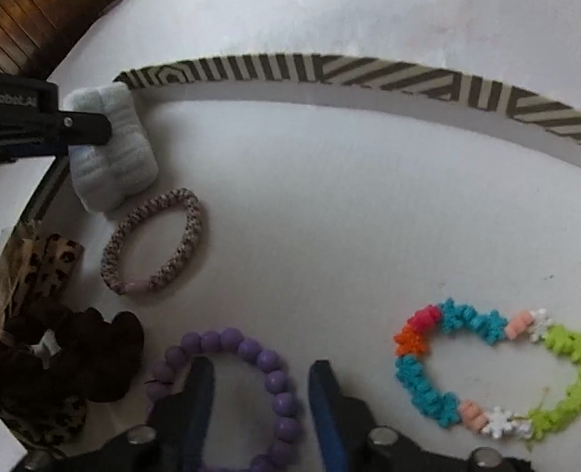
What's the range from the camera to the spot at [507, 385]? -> 10.8 cm
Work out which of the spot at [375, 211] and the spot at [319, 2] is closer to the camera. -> The spot at [375, 211]
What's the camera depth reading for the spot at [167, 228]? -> 17.7 cm
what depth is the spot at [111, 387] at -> 12.9 cm
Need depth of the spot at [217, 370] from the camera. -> 13.6 cm
